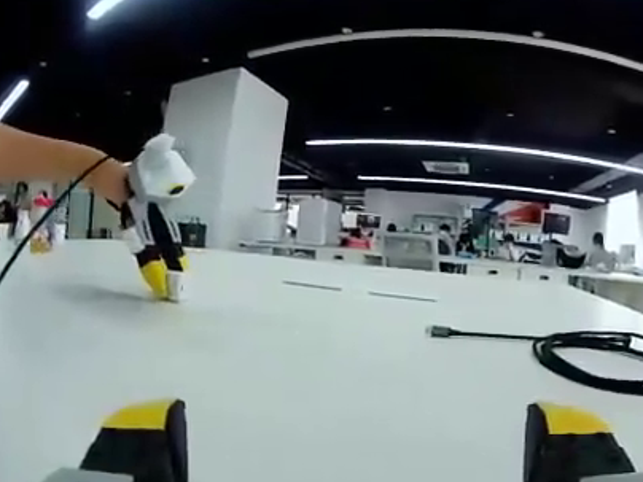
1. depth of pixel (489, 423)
The camera is 15 centimetres from pixel (489, 423).
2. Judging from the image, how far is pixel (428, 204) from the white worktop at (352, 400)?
They're about 586 centimetres apart.
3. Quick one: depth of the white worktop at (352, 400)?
Close to 19 centimetres.
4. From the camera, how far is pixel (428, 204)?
Close to 570 centimetres.
